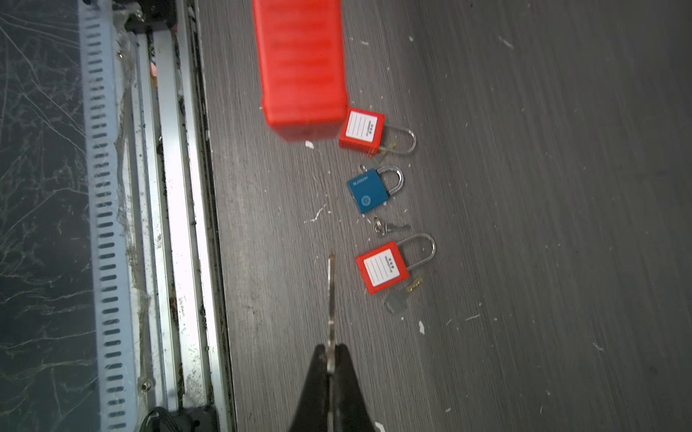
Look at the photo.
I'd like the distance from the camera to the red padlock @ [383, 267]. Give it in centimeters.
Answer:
Approximately 25.0 cm
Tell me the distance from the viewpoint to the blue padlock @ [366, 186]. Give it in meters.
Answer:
Approximately 0.266 m
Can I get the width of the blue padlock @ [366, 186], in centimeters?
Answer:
Approximately 3.7 cm
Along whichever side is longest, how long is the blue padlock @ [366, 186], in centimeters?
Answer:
Approximately 6.4 cm
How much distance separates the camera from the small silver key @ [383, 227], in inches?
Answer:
Approximately 10.8 in
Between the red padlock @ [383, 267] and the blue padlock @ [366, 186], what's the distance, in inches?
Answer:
Approximately 3.3 in
